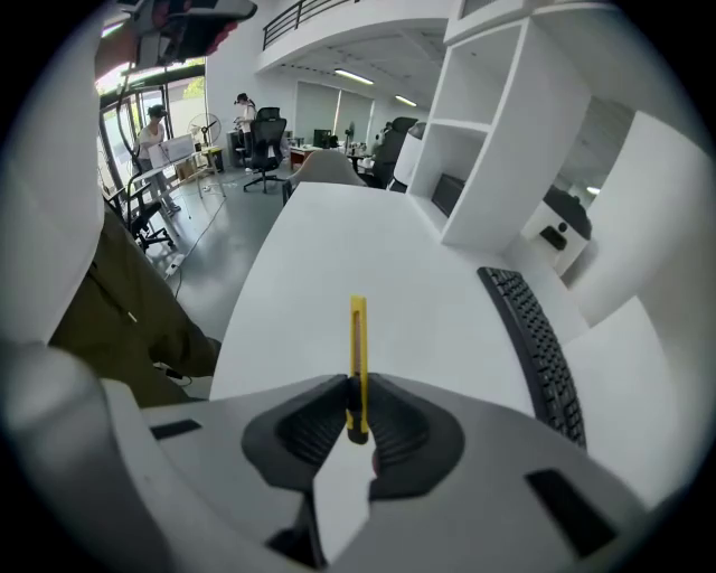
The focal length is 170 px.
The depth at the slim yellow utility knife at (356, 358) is 10.9 cm.
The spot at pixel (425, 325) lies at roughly 21.5 cm from the camera.
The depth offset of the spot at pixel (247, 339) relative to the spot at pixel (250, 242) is -116.6 cm.
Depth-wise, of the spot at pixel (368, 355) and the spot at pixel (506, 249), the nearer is the spot at pixel (368, 355).
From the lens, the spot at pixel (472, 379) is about 17.3 cm away.
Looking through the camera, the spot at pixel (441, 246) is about 34.7 cm away.
